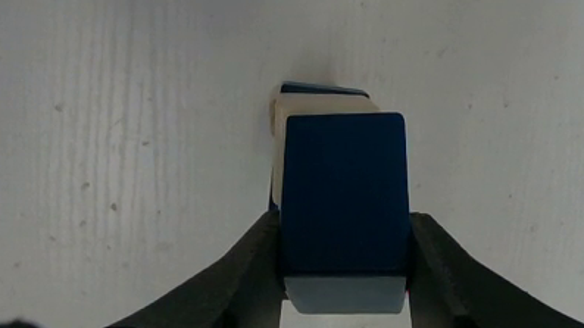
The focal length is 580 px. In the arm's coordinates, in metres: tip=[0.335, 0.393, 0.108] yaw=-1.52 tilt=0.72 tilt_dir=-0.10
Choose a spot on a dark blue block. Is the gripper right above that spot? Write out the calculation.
Dark blue block: pixel (343, 190)
Spot straight below the gripper: (349, 211)
Error right in the picture ≈ -0.004 m
Error up in the picture ≈ 0.009 m
Picture right, in the arm's axes = (cos(yaw), sin(yaw)) = (cos(-1.52), sin(-1.52)) = (0.051, -0.999)
Picture up, in the arm's axes = (-sin(yaw), cos(yaw)) = (0.999, 0.051)
Move = error right × picture right + error up × picture up = -0.004 × (0.051, -0.999) + 0.009 × (0.999, 0.051) = (0.009, 0.004) m
Target = tip + move = (0.335, 0.393) + (0.009, 0.004) = (0.344, 0.397) m
Length of the move = √(0.009² + 0.004²) = 0.010 m
Lined up (within 0.02 m)? 0.010 < 0.02, so yes
